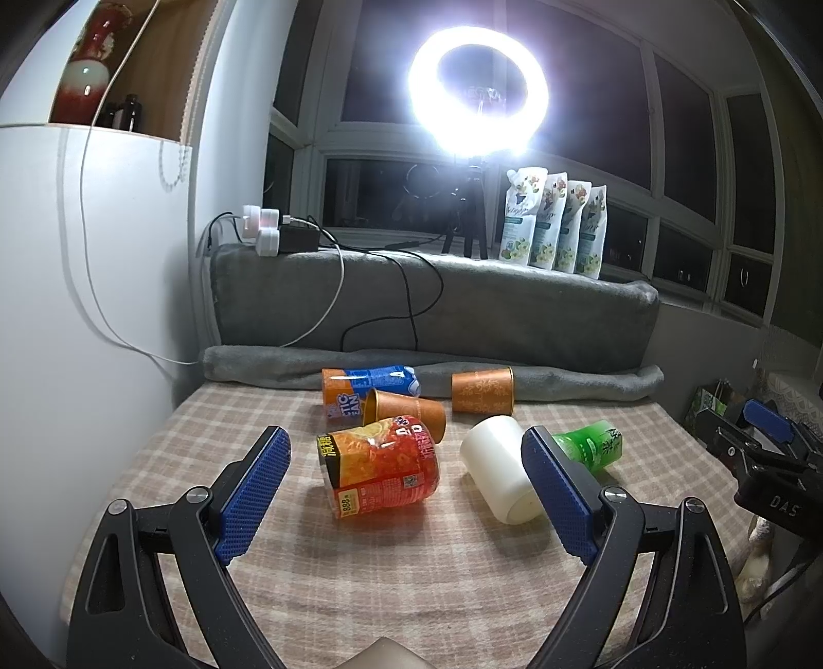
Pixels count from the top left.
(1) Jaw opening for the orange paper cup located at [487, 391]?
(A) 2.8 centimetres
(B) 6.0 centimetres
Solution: B
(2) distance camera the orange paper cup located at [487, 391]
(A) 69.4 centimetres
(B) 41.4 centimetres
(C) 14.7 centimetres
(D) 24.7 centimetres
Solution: B
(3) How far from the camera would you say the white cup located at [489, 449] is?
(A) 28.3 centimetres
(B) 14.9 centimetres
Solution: A
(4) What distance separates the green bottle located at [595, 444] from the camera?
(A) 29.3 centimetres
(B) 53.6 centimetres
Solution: A
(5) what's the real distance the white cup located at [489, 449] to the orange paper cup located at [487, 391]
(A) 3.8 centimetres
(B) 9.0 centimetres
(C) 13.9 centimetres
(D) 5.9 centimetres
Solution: C
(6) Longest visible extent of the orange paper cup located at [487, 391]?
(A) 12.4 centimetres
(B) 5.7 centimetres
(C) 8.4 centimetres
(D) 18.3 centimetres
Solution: C
